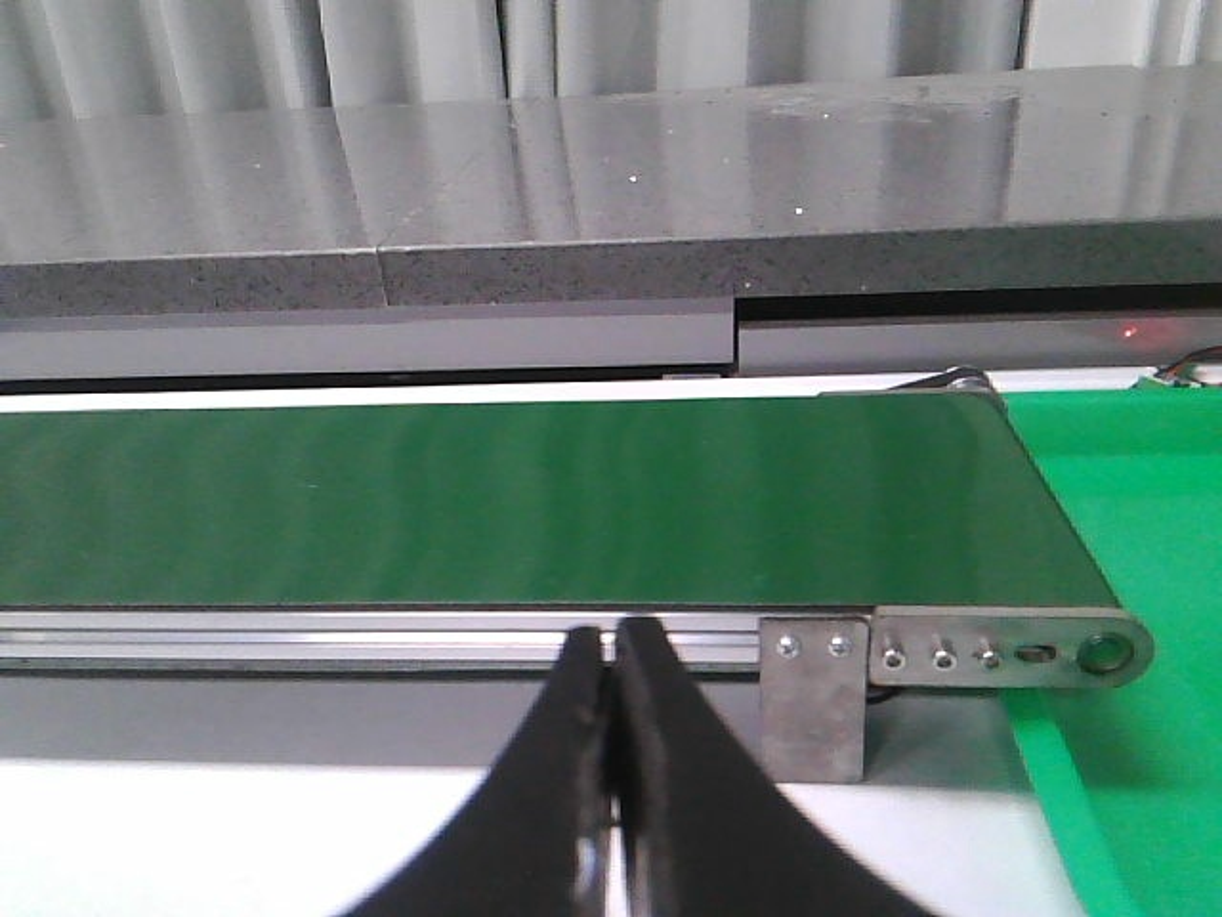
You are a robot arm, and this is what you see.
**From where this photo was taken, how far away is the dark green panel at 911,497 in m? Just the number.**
0.347

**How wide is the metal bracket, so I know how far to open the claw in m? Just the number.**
0.032

